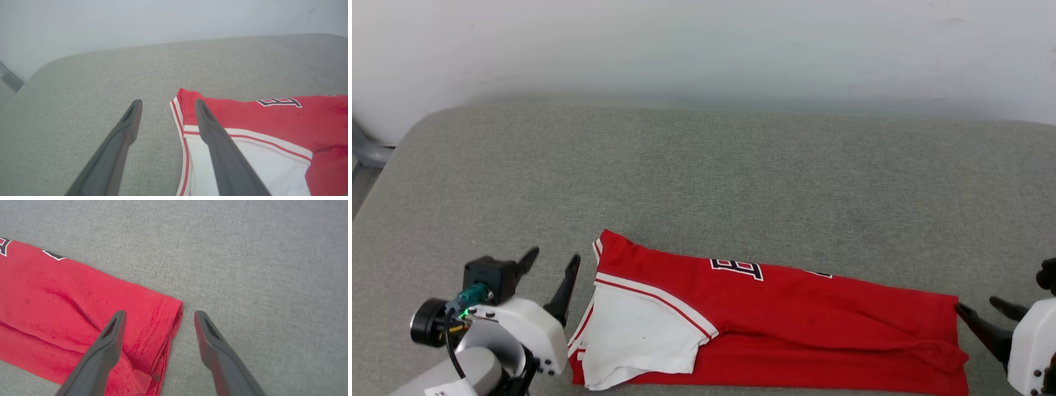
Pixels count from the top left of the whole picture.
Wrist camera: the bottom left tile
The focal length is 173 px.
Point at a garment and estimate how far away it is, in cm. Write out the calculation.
Location: (38, 296)
Edge pixels: (23, 369), (65, 257)
Apparent size = √((65 - 23)² + (369 - 257)²) = 120 px
Actual size ≈ 13.3 cm
Depth = focal length × actual size / apparent size = 173 × 13.3 / 120 = 19.2 cm
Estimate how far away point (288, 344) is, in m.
0.157
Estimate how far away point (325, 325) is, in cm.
15.7
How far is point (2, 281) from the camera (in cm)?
20.8
